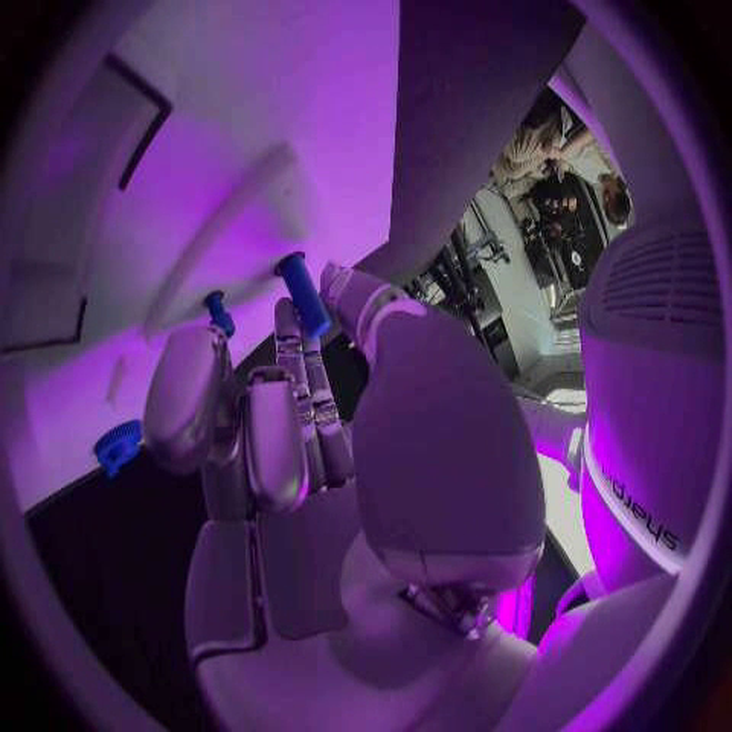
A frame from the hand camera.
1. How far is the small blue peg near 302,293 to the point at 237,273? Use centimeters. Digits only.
3.9
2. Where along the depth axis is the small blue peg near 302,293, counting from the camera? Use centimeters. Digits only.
11.5
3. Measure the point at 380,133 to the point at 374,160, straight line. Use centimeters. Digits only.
1.6
